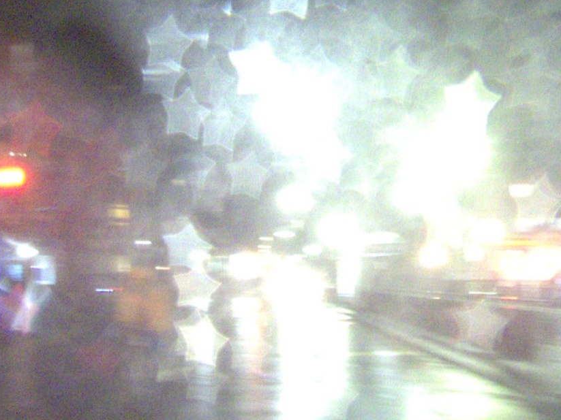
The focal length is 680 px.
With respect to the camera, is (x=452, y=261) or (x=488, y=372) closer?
(x=488, y=372)

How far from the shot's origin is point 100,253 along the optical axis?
53.3m

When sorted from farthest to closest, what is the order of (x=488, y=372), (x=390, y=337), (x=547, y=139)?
(x=547, y=139)
(x=390, y=337)
(x=488, y=372)

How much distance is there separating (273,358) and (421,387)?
445cm

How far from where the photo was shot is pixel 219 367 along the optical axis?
11.7 metres

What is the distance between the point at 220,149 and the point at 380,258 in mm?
13111

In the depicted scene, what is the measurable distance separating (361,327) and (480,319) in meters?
9.27

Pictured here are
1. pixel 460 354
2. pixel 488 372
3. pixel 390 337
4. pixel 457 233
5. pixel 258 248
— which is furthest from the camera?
pixel 258 248

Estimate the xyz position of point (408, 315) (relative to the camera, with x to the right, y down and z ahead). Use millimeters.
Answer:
(3070, 2474, 16366)

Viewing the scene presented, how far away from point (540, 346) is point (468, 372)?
148 cm

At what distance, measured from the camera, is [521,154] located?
206 feet

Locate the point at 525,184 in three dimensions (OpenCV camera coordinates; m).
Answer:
(21.09, -2.07, 60.14)

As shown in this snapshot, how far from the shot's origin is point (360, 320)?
72.7ft

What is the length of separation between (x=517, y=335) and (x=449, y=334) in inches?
130

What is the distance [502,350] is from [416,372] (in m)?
1.31

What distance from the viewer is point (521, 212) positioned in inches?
2362

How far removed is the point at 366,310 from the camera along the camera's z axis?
23087mm

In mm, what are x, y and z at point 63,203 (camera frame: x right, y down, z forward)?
(-2543, -71, 7889)

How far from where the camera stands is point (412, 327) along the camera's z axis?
16.0 metres

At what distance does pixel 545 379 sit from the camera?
8725 mm

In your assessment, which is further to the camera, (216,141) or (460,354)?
(216,141)

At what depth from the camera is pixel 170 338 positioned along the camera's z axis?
825cm

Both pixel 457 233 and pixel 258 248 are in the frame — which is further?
pixel 258 248
